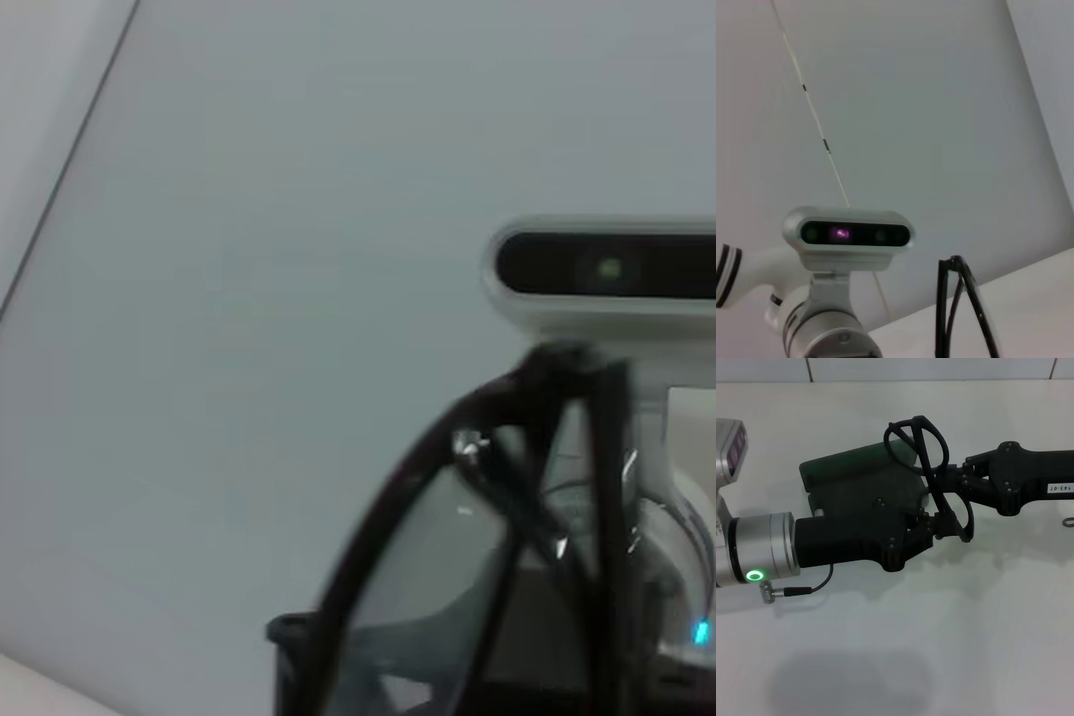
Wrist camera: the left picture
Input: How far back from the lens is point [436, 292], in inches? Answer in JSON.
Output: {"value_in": 29}
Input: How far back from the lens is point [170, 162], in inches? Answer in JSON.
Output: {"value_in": 31}
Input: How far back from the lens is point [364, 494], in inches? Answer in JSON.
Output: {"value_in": 29}
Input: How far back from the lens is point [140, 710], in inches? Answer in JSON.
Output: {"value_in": 30}
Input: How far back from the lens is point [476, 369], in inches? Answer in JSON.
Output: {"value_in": 29}
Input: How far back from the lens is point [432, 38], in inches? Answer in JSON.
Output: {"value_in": 30}
